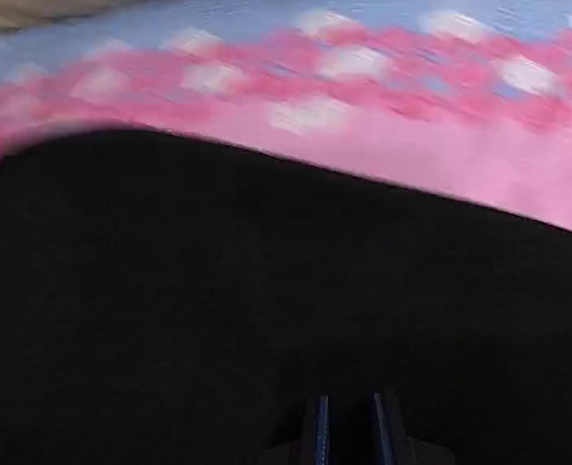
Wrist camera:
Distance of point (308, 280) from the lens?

6.0 inches

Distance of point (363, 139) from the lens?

8.9 inches

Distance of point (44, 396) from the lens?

5.6 inches

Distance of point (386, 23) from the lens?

11.8 inches

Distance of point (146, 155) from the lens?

8.1 inches

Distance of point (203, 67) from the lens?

12.3 inches

